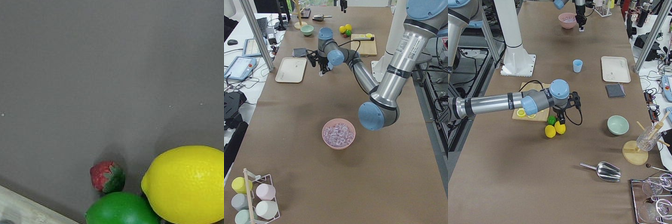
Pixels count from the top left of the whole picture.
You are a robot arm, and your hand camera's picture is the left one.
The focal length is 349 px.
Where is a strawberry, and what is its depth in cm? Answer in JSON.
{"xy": [107, 177], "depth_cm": 32.9}
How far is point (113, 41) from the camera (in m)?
0.365
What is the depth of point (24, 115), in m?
0.388
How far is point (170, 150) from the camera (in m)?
0.310
